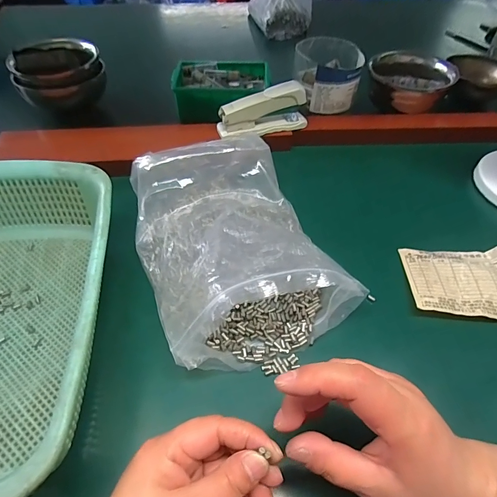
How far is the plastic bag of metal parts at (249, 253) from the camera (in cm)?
35.0
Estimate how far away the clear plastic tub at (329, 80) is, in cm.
52.5
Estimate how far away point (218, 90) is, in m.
0.53
